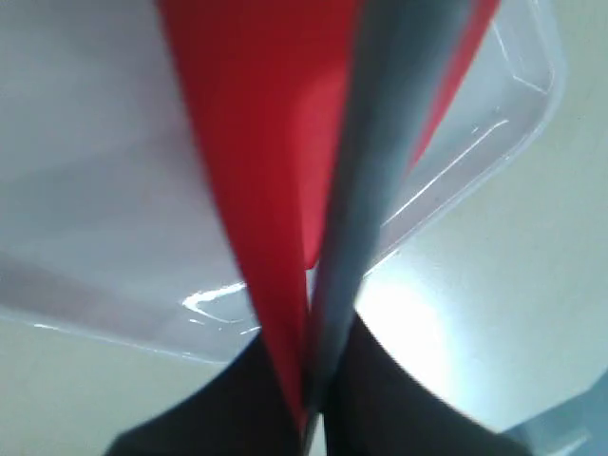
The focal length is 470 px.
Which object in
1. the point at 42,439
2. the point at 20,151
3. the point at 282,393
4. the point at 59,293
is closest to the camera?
the point at 282,393

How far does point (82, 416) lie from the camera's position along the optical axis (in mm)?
239

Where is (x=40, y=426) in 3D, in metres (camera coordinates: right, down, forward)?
(-0.128, 0.106, 0.230)

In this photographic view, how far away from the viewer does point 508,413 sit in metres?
0.673

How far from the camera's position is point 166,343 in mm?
227

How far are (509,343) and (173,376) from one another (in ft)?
1.151

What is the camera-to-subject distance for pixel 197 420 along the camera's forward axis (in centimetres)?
6.1

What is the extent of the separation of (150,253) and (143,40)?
8.3 cm

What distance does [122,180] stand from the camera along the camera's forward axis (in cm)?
15.7

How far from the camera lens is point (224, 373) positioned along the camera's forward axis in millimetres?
78

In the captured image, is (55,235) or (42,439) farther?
(42,439)

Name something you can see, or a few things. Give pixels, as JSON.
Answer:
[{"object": "grey pole", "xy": [379, 161]}]

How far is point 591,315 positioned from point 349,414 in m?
0.562

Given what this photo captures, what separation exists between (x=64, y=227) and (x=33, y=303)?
39 millimetres

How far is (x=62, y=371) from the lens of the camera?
0.209 m

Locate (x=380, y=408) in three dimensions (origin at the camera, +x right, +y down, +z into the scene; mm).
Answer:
(11, 28, 67)

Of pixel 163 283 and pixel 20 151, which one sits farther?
pixel 163 283

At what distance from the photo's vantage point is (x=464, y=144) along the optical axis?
0.215m
